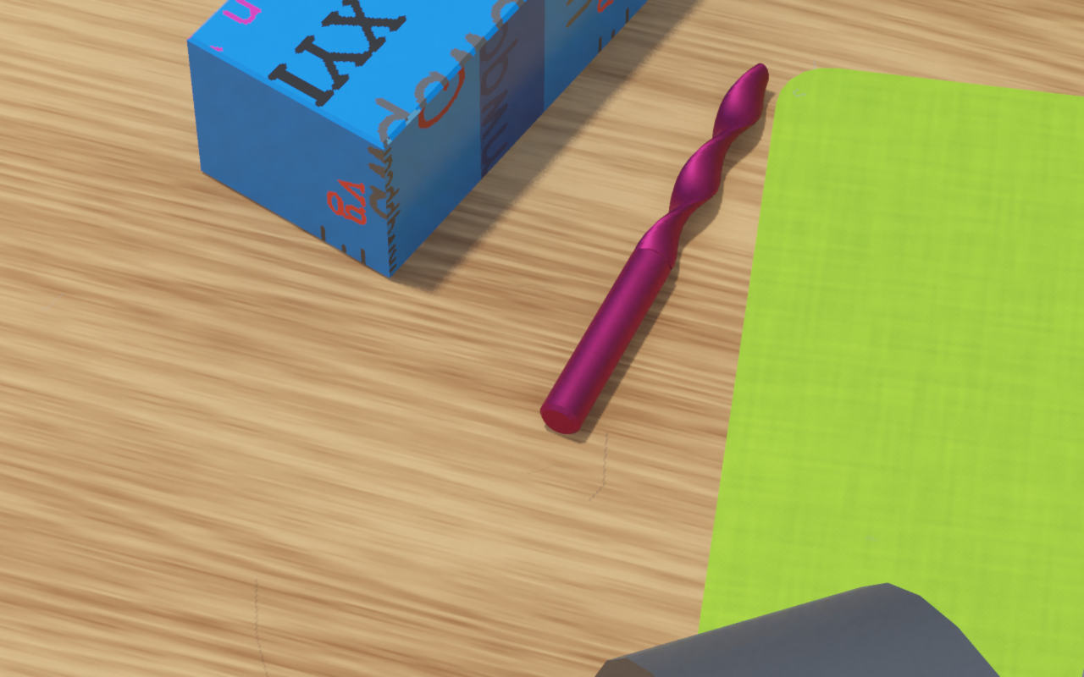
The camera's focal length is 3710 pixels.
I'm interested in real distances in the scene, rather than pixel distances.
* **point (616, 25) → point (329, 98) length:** 0.09 m
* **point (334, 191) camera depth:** 0.72 m
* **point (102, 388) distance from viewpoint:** 0.71 m
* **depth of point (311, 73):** 0.71 m
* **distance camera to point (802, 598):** 0.68 m
